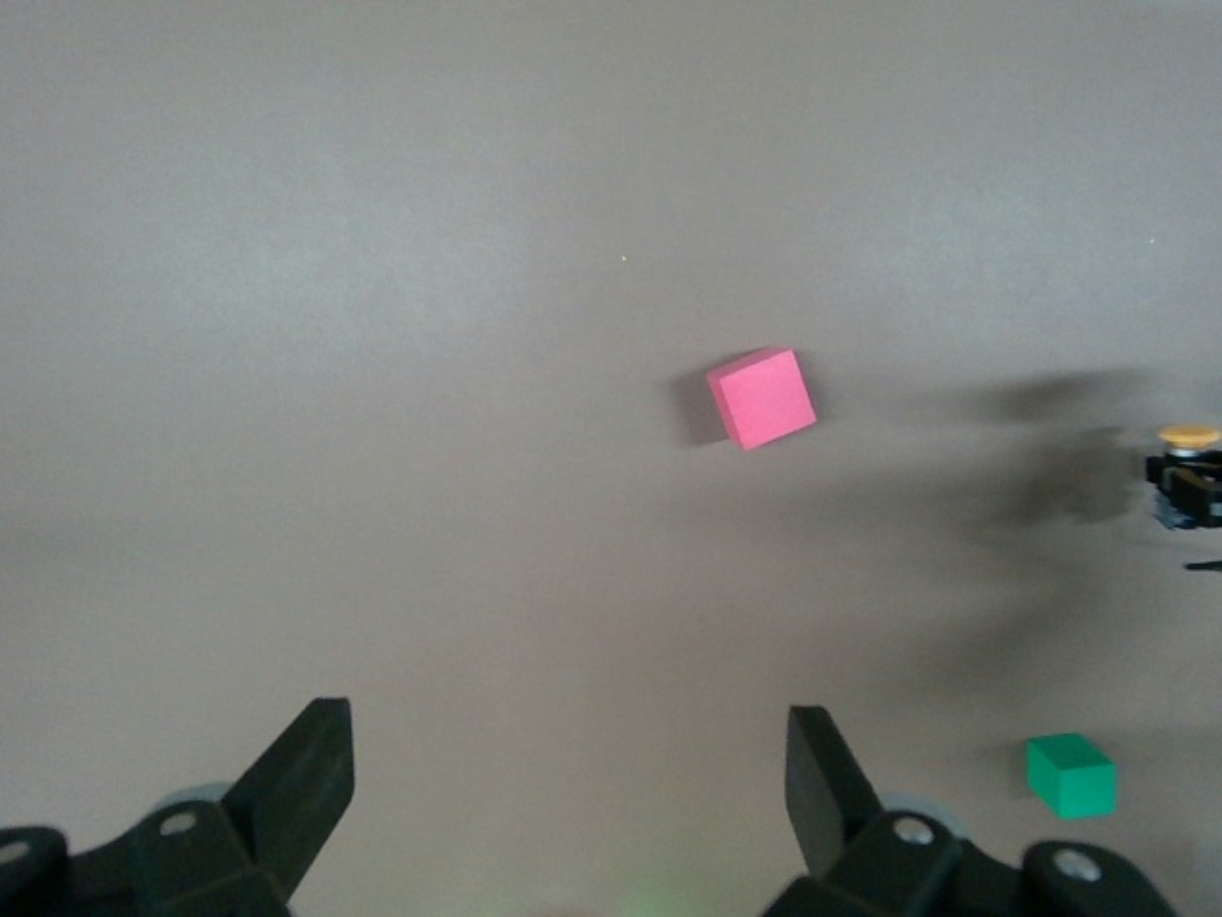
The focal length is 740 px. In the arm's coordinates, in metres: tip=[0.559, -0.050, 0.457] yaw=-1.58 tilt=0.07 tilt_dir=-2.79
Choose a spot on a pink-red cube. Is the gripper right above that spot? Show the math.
Pink-red cube: pixel (760, 396)
Spot straight below the gripper: (590, 455)
Offset right in the image ~ 0.130 m
Offset up in the image ~ 0.050 m
Image right, in the arm's axes = (cos(yaw), sin(yaw)) = (cos(-1.58), sin(-1.58)) = (-0.009, -1.000)
Image up, in the arm's axes = (-sin(yaw), cos(yaw)) = (1.000, -0.009)
Move = offset right * image right + offset up * image up = 0.130 * (-0.009, -1.000) + 0.050 * (1.000, -0.009) = (0.049, -0.130) m
Target = tip + move = (0.559, -0.050) + (0.049, -0.130) = (0.608, -0.180) m
Distance to move = sqrt(0.049**2 + (-0.130)**2) = 0.139 m
Lined up (within 0.02 m)? 0.139 >= 0.02, so no
